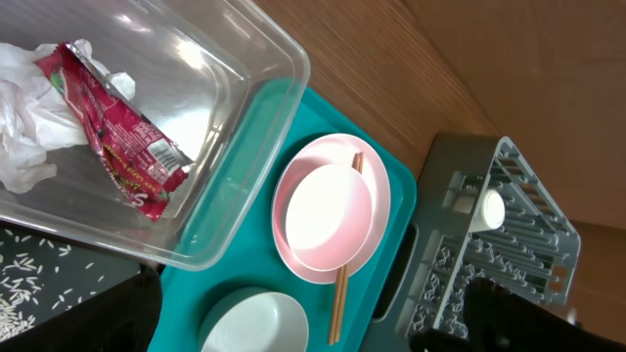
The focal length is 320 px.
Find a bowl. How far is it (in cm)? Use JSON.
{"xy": [329, 209], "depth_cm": 40.1}
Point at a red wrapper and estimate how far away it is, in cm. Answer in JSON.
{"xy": [140, 155], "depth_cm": 26.3}
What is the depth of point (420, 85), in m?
0.497
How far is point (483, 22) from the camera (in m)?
0.431
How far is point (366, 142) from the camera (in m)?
0.410
